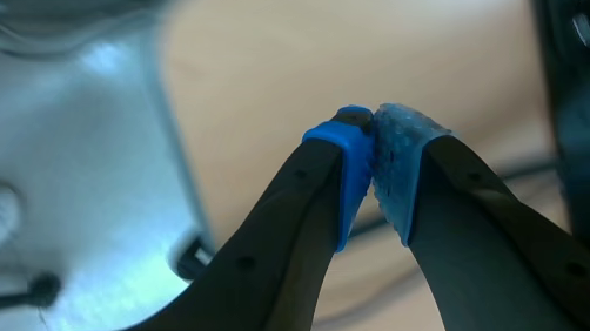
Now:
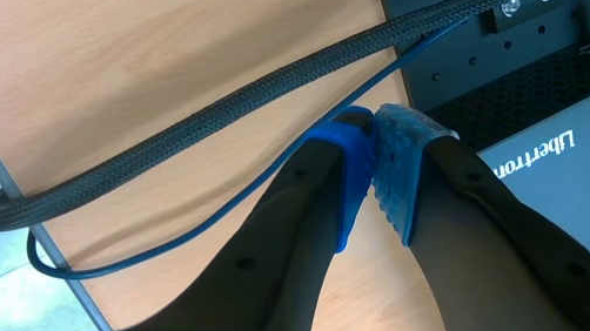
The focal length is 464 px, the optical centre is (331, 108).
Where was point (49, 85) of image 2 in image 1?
[256, 168]
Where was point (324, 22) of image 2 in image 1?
[494, 143]
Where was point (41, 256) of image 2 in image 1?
hidden
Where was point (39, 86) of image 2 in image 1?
[248, 168]
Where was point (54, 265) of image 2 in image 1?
hidden
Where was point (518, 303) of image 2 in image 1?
on the gripper
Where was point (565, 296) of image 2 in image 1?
on the gripper
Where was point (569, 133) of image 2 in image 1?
out of view
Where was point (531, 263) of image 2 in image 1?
on the gripper
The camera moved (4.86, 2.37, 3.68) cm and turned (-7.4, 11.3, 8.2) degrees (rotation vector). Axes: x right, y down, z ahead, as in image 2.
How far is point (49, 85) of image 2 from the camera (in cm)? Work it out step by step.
Same point in image 1: (256, 168)
Lens distortion: small
Without the rotation = (256, 168) rotated by (7.4, -11.3, -8.2) degrees = (165, 127)
Disparity in x = 165 - 49 = 116 px
Pixels from centre = 165 - 331 = -166 px
Depth = (focal length * move right - pixels from centre * move ahead) / disparity = (464 * 4.86 - (-166) * 3.68) / 116 = (2255.04 - (-610.88)) / 116 = 2865.92 / 116 = 24.7 cm
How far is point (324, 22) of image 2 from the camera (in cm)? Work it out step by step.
Same point in image 1: (494, 143)
Lens distortion: small
Without the rotation = (494, 143) rotated by (7.4, -11.3, -8.2) degrees = (396, 67)
Disparity in x = 396 - 324 = 72 px
Pixels from centre = 396 - 331 = 65 px
Depth = (focal length * move right - pixels from centre * move ahead) / disparity = (464 * 4.86 - 65 * 3.68) / 72 = (2255.04 - 239.2) / 72 = 2015.84 / 72 = 28.0 cm
